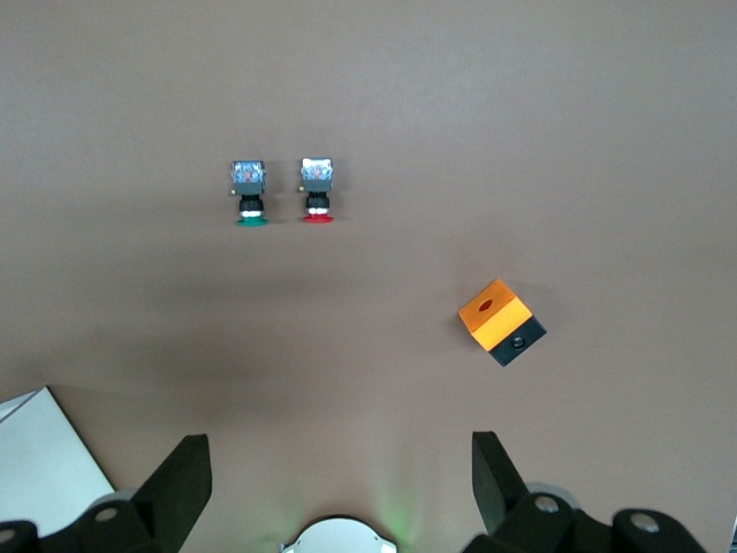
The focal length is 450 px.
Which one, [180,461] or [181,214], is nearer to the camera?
[180,461]

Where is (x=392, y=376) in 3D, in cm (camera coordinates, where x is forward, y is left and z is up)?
(64.5, -3.0, -14.1)

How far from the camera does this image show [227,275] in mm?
591

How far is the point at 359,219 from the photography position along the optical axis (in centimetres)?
57.5

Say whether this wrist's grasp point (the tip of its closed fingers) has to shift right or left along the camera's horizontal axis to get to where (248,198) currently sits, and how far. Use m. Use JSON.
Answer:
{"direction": "left", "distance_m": 0.140}

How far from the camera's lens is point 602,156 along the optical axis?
55.9 cm

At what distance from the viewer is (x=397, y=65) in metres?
0.521

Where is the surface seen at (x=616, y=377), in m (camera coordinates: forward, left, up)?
(0.657, -0.365, -0.147)

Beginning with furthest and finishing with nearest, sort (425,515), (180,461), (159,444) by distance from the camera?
(425,515) → (159,444) → (180,461)

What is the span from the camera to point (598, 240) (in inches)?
23.33

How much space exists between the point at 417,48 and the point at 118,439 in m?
0.682

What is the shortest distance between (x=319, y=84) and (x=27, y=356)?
54.6cm

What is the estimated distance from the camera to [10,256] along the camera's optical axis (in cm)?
57.3

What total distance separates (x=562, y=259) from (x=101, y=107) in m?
0.609

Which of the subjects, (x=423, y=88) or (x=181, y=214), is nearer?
(x=423, y=88)

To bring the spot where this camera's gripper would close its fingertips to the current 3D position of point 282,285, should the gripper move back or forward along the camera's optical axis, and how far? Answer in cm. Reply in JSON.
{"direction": "forward", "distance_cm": 43.4}

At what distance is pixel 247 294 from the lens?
23.61 inches

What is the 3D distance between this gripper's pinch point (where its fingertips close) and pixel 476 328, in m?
0.414

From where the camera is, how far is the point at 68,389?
0.633m

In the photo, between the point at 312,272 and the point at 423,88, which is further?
the point at 312,272

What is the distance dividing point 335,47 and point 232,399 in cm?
49.0

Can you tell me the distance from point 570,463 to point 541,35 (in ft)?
2.032

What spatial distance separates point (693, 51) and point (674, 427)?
0.537 metres

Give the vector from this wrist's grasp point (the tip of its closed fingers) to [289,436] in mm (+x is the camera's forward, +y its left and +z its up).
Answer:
(506, 112, -178)

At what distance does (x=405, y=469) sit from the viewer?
2.283 ft

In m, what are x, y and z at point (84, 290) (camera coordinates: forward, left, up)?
(0.591, 0.383, -0.017)

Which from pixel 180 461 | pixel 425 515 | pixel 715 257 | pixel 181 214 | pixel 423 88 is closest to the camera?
pixel 180 461
